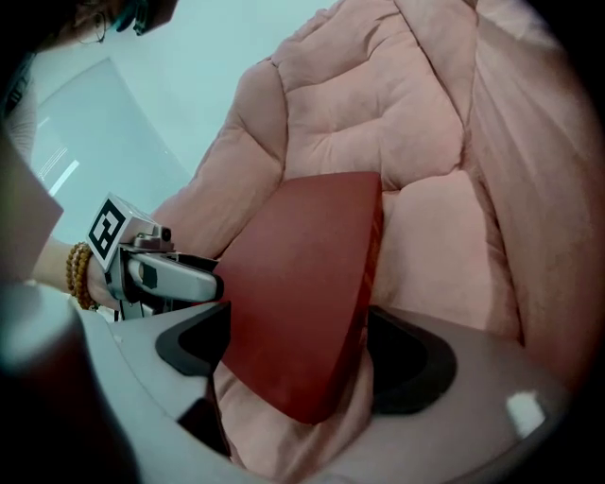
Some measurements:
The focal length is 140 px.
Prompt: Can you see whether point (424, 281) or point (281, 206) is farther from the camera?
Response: point (281, 206)

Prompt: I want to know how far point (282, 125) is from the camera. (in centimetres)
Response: 31.8 cm

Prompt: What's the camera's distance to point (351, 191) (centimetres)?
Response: 15.7 cm

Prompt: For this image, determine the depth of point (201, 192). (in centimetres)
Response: 24.8 cm

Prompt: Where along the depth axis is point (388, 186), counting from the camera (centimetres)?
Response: 20.4 cm

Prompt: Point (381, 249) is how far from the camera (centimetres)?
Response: 14.1 cm

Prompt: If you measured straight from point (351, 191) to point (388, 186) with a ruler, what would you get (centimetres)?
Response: 10.3 cm

